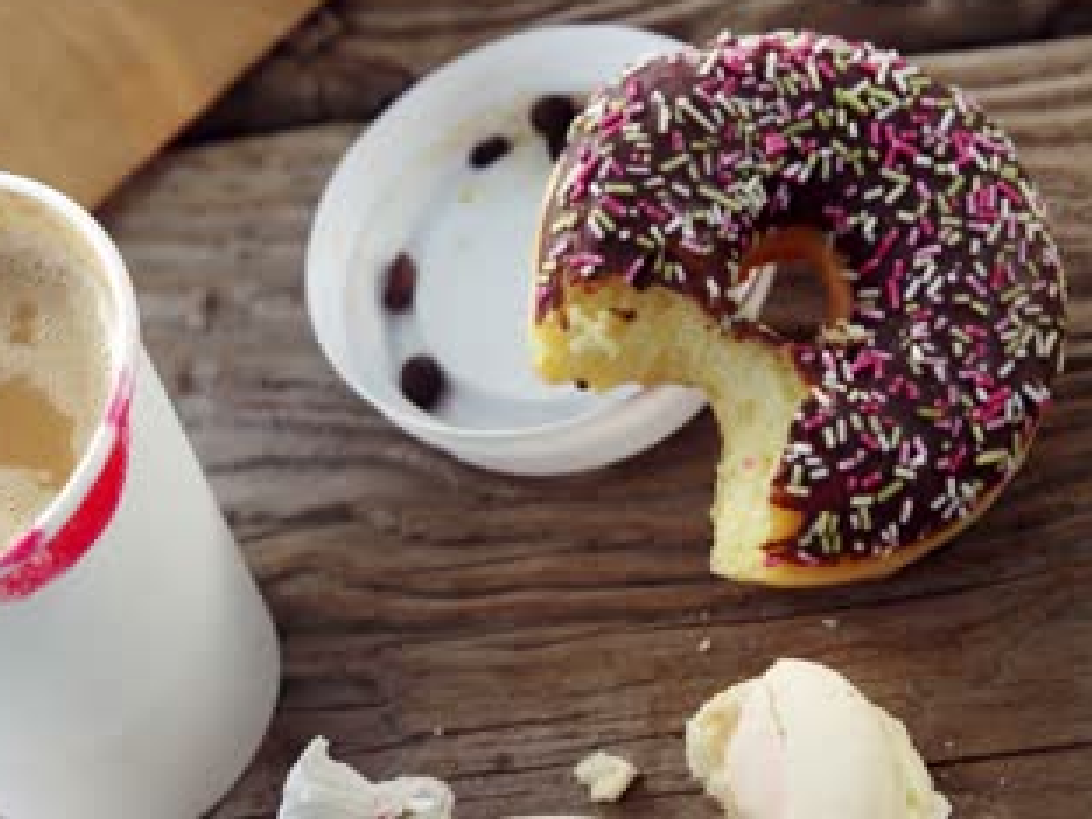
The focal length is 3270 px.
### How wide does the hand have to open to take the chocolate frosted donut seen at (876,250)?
I'd put it at 9.8 centimeters.

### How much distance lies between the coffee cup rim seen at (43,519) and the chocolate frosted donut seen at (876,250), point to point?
About 16.4 centimeters apart.

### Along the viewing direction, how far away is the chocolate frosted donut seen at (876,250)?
Somewhere near 58.0 centimeters.

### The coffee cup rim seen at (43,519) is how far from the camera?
Depth: 50.4 centimeters.

